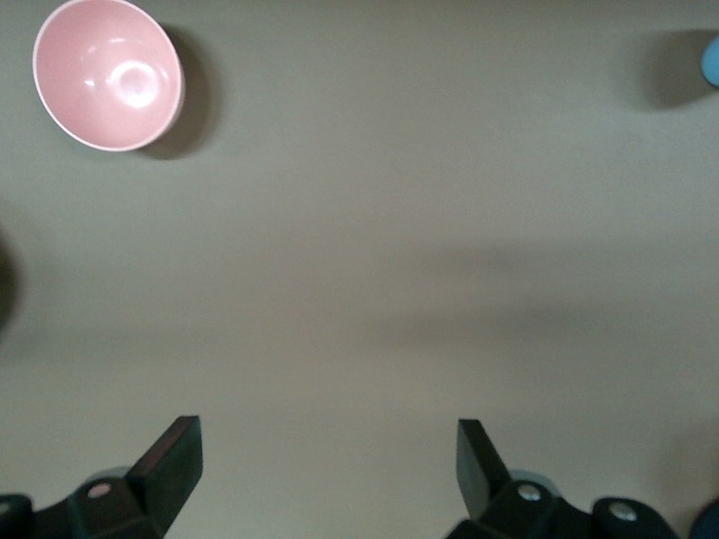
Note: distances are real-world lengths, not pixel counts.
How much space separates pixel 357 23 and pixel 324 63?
0.174ft

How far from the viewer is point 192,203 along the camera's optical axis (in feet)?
1.579

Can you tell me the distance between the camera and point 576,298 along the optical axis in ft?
1.682

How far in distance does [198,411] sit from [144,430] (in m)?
0.075

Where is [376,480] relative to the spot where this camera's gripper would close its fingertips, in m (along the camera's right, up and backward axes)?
(0.030, -0.210, -0.395)

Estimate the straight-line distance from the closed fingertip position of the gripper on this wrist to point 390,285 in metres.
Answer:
0.345

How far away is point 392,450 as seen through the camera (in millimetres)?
550

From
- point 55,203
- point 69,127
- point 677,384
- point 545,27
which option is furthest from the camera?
point 677,384

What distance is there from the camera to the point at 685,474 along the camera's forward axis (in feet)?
1.860

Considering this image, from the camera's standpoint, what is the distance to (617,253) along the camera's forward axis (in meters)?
0.502

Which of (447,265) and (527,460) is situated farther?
(527,460)

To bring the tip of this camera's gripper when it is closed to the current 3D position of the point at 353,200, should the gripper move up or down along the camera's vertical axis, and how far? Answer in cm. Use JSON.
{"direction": "up", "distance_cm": 13.8}

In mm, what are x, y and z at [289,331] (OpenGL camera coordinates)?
(-86, -71, -513)

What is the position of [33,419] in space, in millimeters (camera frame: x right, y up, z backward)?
(-408, -184, -534)

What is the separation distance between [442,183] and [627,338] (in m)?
0.298

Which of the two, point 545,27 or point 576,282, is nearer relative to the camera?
point 545,27

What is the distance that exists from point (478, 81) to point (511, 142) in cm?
7.4

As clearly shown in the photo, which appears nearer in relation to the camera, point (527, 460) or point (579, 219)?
point (579, 219)

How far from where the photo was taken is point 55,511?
0.105 metres

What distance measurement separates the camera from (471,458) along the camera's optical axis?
5.03 inches

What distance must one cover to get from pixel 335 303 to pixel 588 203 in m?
0.309

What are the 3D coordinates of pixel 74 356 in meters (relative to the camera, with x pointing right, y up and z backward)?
(-0.346, -0.103, -0.518)

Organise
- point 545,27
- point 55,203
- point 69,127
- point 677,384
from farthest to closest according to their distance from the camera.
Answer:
point 677,384 → point 55,203 → point 545,27 → point 69,127

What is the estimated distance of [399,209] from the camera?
48.5 cm

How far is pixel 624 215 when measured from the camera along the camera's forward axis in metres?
0.493

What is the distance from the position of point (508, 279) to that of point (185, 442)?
1.430 ft

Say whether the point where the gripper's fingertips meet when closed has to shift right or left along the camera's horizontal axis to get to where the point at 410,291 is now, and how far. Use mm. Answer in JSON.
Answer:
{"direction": "right", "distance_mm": 67}
